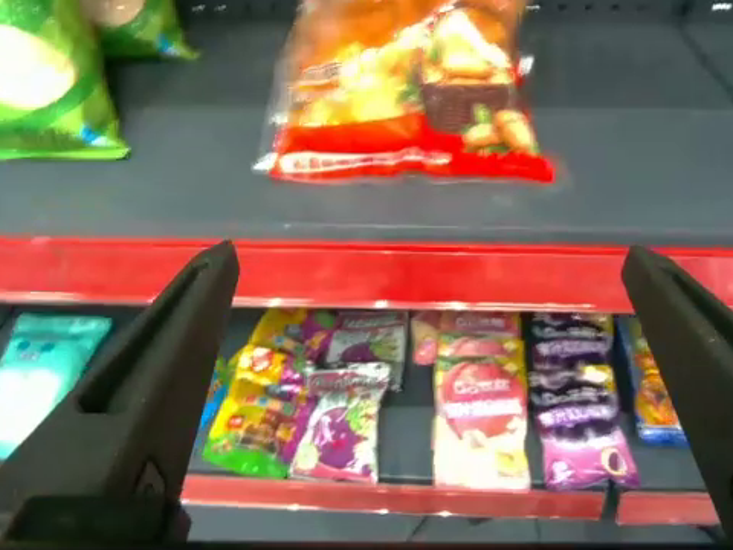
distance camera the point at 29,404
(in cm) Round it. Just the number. 68
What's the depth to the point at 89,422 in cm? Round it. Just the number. 8
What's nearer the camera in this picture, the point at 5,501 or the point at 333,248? point at 5,501
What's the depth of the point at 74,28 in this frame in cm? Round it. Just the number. 37
